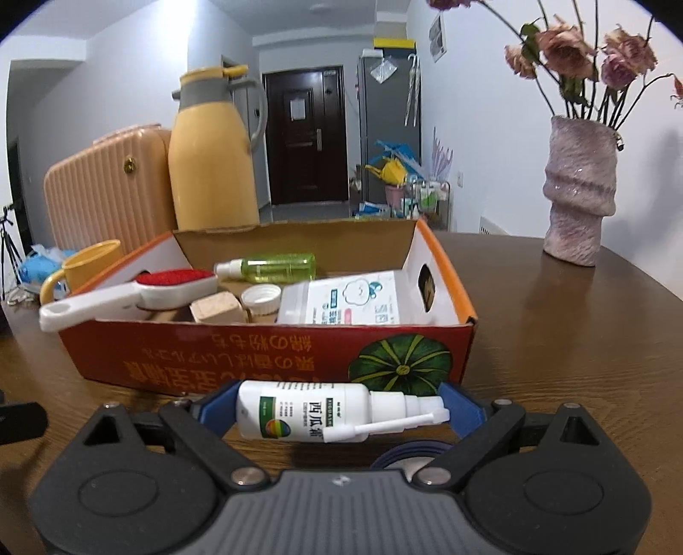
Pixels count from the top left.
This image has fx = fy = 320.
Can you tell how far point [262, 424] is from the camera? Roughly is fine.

roughly 12 cm

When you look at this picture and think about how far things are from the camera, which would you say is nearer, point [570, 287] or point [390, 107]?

point [570, 287]

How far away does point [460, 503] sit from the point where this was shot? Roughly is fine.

roughly 5 cm

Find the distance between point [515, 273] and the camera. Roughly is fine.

roughly 39 cm

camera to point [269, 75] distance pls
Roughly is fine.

roughly 362 cm

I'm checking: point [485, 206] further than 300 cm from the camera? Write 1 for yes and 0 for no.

0

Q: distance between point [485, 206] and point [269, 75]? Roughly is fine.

roughly 408 cm

